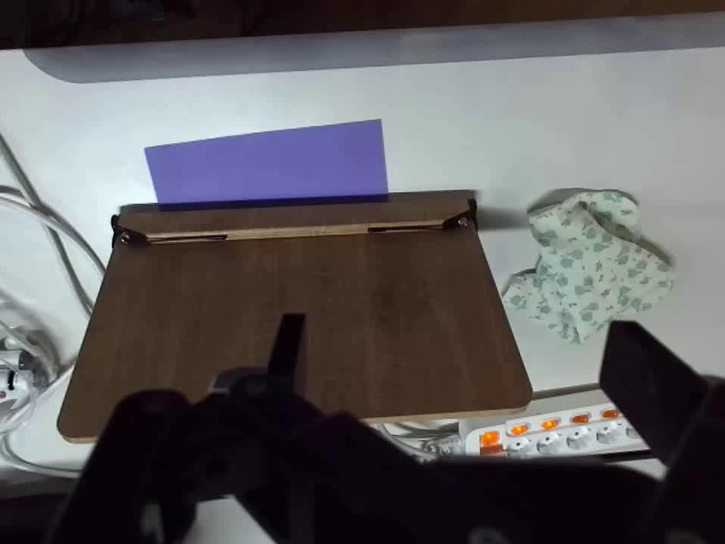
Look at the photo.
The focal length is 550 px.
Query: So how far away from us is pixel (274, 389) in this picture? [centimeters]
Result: 11.5
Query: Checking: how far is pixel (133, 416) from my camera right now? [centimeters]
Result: 10.3
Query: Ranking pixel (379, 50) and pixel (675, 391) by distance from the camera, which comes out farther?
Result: pixel (379, 50)
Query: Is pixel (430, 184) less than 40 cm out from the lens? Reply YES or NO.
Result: NO
